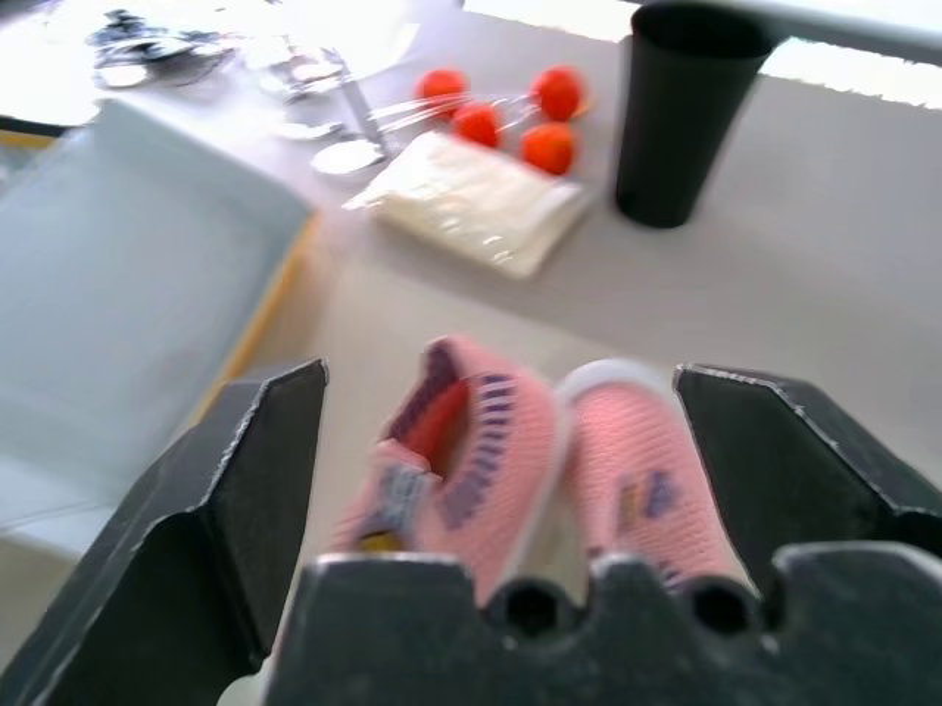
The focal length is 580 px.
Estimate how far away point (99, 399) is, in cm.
28.9
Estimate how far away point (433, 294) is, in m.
0.33
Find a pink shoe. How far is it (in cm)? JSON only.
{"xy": [468, 462], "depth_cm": 22.2}
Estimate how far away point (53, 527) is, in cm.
24.6
